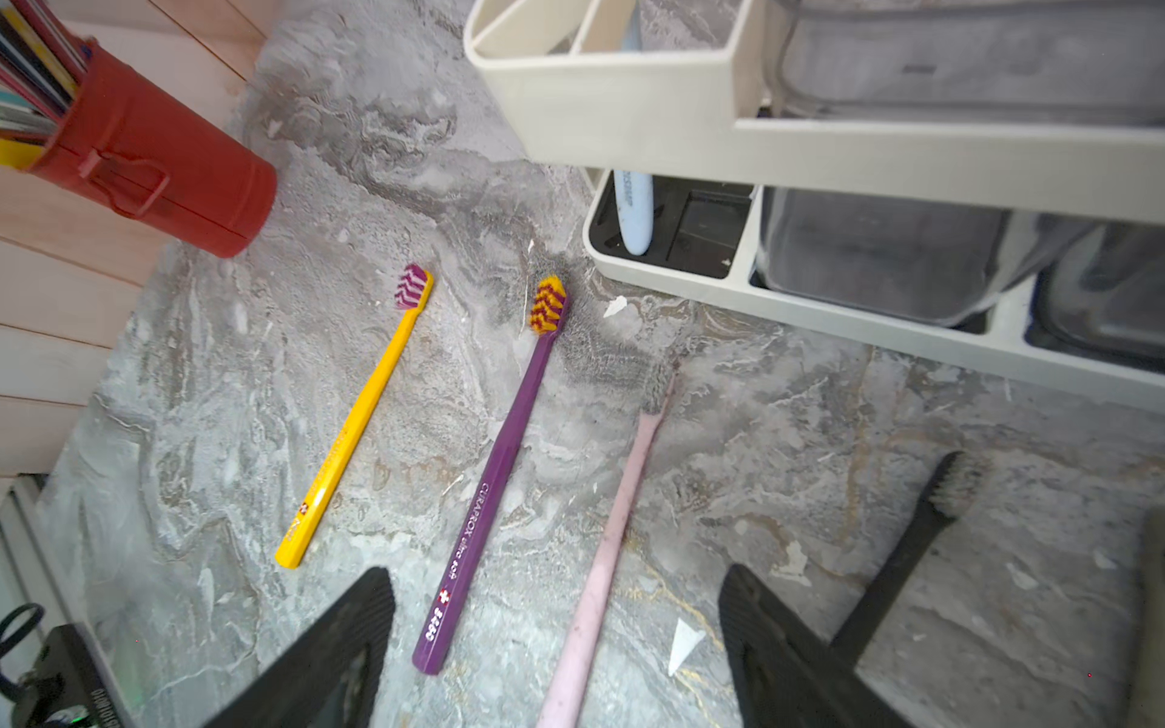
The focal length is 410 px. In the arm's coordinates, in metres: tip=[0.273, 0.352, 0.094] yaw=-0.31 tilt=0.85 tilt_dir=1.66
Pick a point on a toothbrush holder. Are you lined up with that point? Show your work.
Toothbrush holder: pixel (630, 94)
Where the gripper would land if lowered straight down: (642, 551)
Error right in the image ≈ 0.028 m, after correcting for the viewing angle (in raw pixels, the point is left of the landing spot)
Error up in the image ≈ 0.100 m
Image right, in the arm's axes = (cos(yaw), sin(yaw)) = (cos(-0.31), sin(-0.31)) = (0.952, -0.305)
Image up, in the arm's axes = (-sin(yaw), cos(yaw)) = (0.305, 0.952)
Move = error right × image right + error up × image up = 0.028 × (0.952, -0.305) + 0.100 × (0.305, 0.952) = (0.057, 0.087) m
Goal = tip + move = (0.273, 0.352) + (0.057, 0.087) = (0.330, 0.439) m
Length of the move = √(0.057² + 0.087²) = 0.104 m
Lined up (within 0.02 m)? 0.104 ≥ 0.02, so no
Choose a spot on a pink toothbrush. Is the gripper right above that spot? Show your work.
Pink toothbrush: pixel (621, 498)
Where the gripper would land if lowered straight down: (642, 551)
Error right in the image ≈ -0.006 m
Error up in the image ≈ 0.019 m
Image right, in the arm's axes = (cos(yaw), sin(yaw)) = (cos(-0.31), sin(-0.31)) = (0.952, -0.305)
Image up, in the arm's axes = (-sin(yaw), cos(yaw)) = (0.305, 0.952)
Move = error right × image right + error up × image up = -0.006 × (0.952, -0.305) + 0.019 × (0.305, 0.952) = (0.000, 0.020) m
Goal = tip + move = (0.273, 0.352) + (0.000, 0.020) = (0.273, 0.372) m
Length of the move = √(0.000² + 0.020²) = 0.02000 m
Lined up (within 0.02 m)? 0.02000 ≥ 0.02, so no
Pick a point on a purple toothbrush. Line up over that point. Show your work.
Purple toothbrush: pixel (498, 467)
Where the gripper would land if lowered straight down: (642, 551)
Error right in the image ≈ -0.065 m
Error up in the image ≈ 0.032 m
Image right, in the arm's axes = (cos(yaw), sin(yaw)) = (cos(-0.31), sin(-0.31)) = (0.952, -0.305)
Image up, in the arm's axes = (-sin(yaw), cos(yaw)) = (0.305, 0.952)
Move = error right × image right + error up × image up = -0.065 × (0.952, -0.305) + 0.032 × (0.305, 0.952) = (-0.052, 0.050) m
Goal = tip + move = (0.273, 0.352) + (-0.052, 0.050) = (0.221, 0.402) m
Length of the move = √((-0.052)² + 0.050²) = 0.072 m
Lined up before the move (within 0.02 m)? 0.072 ≥ 0.02, so no
